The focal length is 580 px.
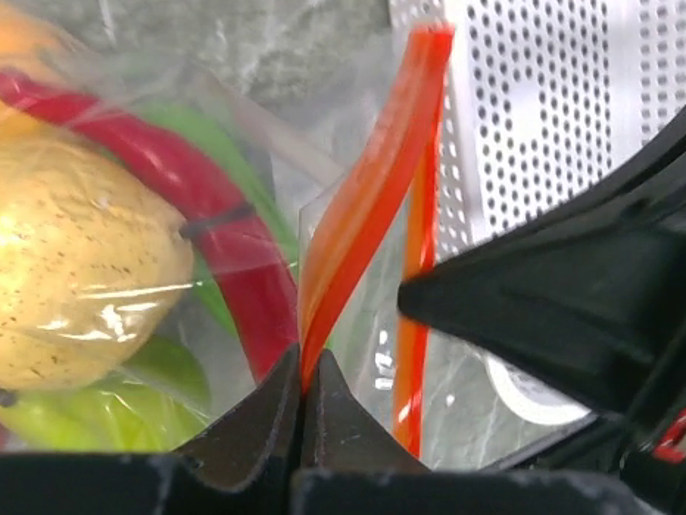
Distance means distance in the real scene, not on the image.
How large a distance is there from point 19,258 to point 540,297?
0.16 m

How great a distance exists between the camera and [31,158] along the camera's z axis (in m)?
0.18

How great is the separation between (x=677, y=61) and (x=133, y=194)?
382 millimetres

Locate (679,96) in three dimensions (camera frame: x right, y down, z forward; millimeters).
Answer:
(234, -112, 408)

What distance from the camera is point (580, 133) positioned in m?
0.42

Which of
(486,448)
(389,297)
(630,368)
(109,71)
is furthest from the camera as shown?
(486,448)

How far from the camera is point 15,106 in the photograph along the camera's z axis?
0.19m

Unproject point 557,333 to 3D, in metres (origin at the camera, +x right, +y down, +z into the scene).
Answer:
(0.066, 0.024, 0.178)

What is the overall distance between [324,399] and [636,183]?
0.12 meters

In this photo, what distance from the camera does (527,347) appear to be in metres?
0.18

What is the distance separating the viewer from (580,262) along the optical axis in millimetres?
165

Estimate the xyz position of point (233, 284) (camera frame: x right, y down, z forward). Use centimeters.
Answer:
(-4.0, 1.0, 20.9)

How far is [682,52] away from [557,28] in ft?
0.29

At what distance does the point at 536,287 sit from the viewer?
6.86 inches

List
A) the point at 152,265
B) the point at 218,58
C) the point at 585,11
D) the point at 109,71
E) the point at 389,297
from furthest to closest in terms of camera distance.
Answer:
the point at 585,11, the point at 389,297, the point at 218,58, the point at 109,71, the point at 152,265

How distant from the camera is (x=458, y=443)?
42.8cm

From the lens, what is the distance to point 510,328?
0.18 metres

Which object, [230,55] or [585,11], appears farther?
[585,11]

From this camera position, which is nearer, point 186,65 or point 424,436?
point 186,65

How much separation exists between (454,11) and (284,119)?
107 mm

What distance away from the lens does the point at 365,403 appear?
38.1cm

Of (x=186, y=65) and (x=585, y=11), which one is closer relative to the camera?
(x=186, y=65)
